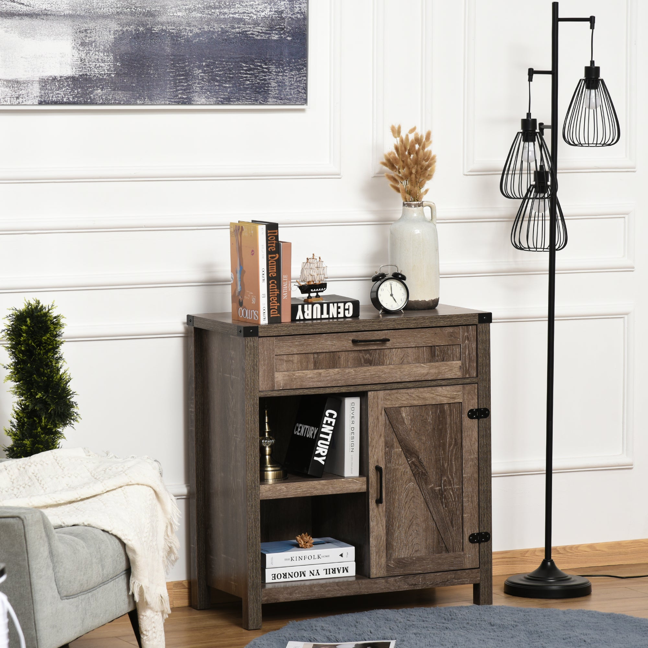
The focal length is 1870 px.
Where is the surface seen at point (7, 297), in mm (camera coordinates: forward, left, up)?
(5514, 931, 78)

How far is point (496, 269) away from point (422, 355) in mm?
971

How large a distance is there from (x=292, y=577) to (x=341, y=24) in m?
1.76

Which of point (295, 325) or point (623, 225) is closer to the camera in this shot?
point (295, 325)

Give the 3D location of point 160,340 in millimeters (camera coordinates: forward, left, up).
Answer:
(5764, 503, -51)

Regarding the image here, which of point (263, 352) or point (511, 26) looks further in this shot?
point (511, 26)

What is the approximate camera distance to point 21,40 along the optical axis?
5408 mm

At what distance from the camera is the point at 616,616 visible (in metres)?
5.31

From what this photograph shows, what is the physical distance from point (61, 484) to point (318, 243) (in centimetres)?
166

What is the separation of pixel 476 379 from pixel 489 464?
26cm

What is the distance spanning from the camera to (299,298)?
219 inches

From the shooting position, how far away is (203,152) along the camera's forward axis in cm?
576

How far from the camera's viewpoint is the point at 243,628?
5.28 metres

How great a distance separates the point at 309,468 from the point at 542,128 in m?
1.29

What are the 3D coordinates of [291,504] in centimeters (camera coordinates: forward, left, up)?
(595, 10, -57)

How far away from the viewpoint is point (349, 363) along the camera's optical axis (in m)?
5.25

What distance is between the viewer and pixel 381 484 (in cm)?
530

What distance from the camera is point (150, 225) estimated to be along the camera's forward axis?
5.69 meters

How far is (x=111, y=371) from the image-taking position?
224 inches

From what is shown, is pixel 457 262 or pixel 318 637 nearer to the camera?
pixel 318 637

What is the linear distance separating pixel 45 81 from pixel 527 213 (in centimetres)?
176
